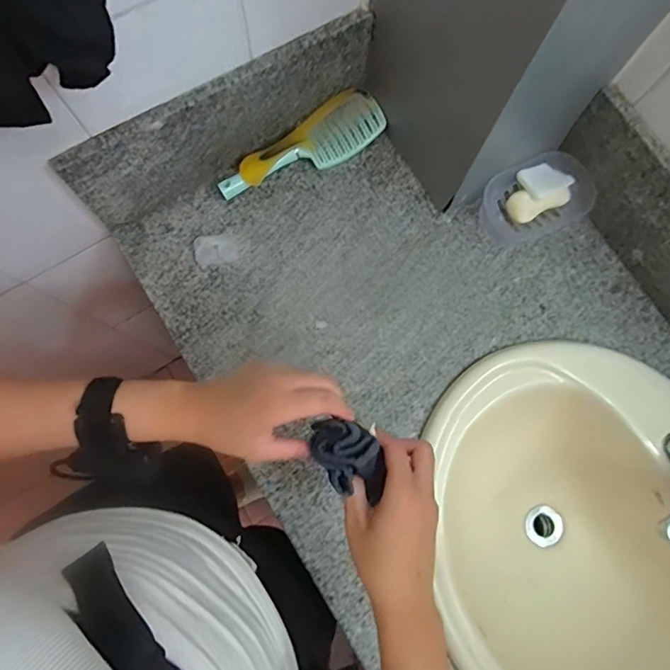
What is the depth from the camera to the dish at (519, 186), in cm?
67.0
